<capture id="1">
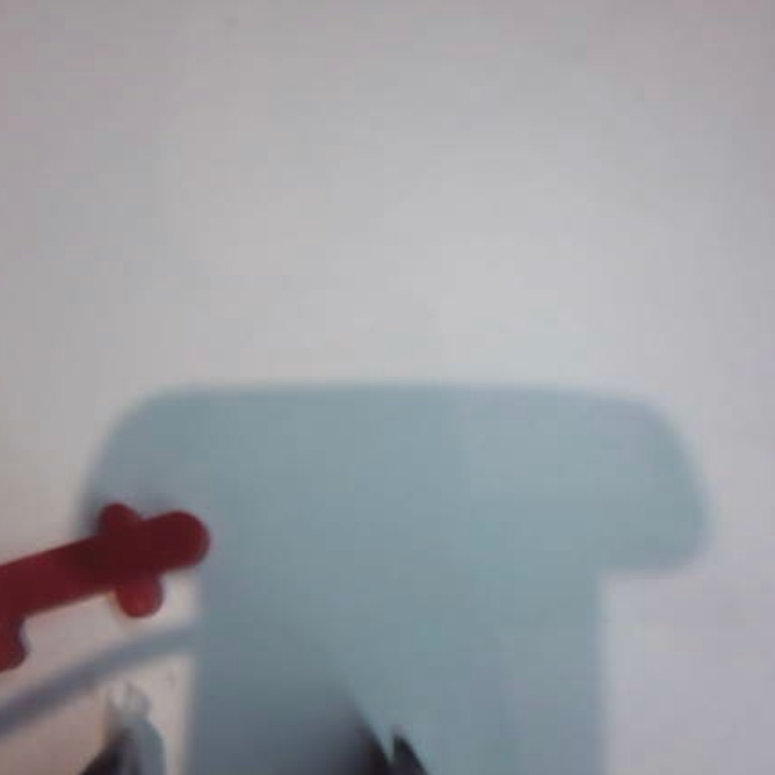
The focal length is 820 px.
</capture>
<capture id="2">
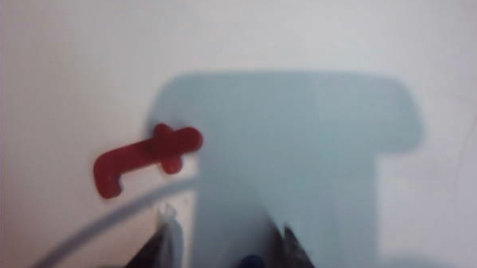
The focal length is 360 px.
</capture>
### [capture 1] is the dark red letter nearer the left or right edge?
left

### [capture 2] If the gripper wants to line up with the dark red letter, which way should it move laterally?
left

